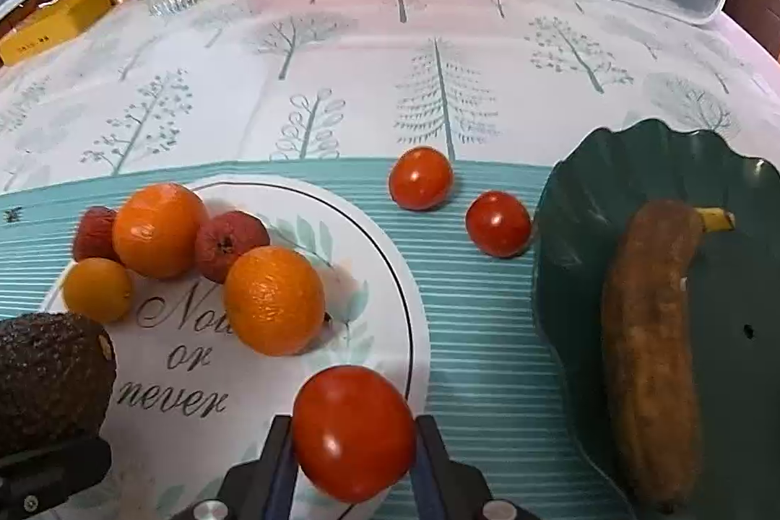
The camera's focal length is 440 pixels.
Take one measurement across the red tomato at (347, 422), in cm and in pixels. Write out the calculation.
Actual size: about 3.6 cm
Endpoints: (321, 370), (382, 492)
Apparent size = sqrt((382 - 321)^2 + (492 - 370)^2) = 136 px
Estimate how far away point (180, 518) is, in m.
0.073
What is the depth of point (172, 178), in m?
0.234
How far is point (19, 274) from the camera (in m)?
0.215
